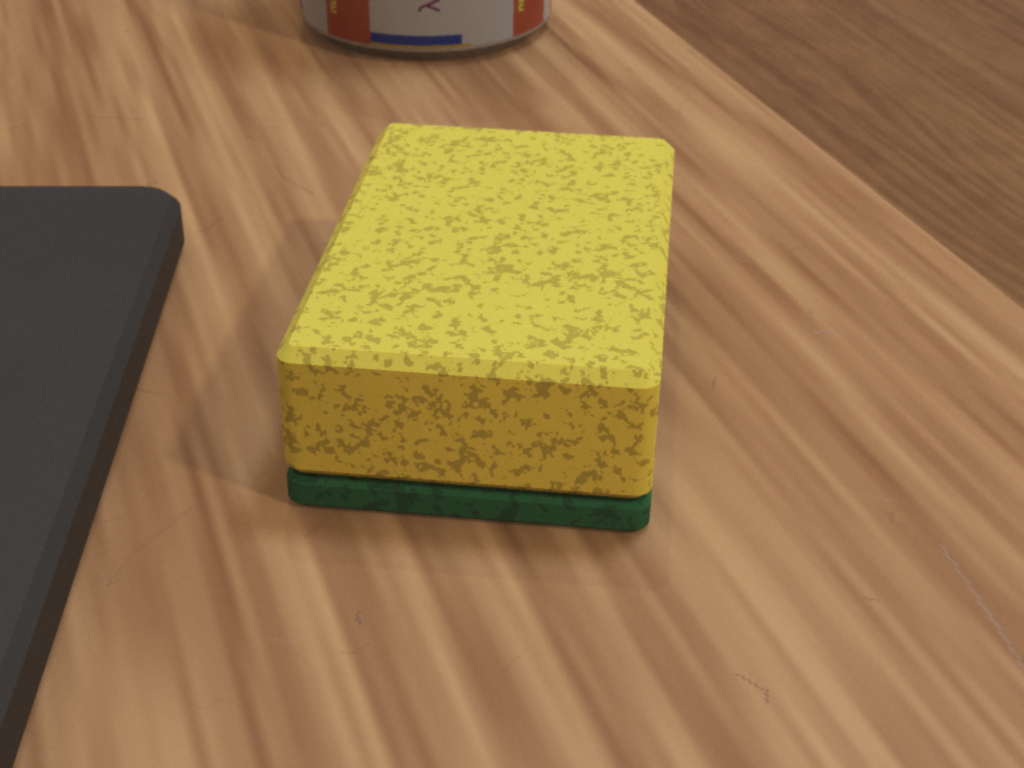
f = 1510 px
The estimated distance from the spot at pixel (52,243) to the sponge @ (486,331) is 110 millimetres.
The spot at pixel (483,390) is at a depth of 233 millimetres.
Comparing how far the spot at pixel (329,351) and the spot at pixel (205,423) are from the camera, the nearer is the spot at pixel (329,351).
The sponge @ (486,331) sits 240 millimetres from the camera.
Out of the spot at pixel (5,196) and the spot at pixel (655,586), closest to the camera is the spot at pixel (655,586).
The spot at pixel (476,230) has a depth from the camera of 269 millimetres.
The estimated depth of the spot at pixel (52,243) from the camera is 302 millimetres.
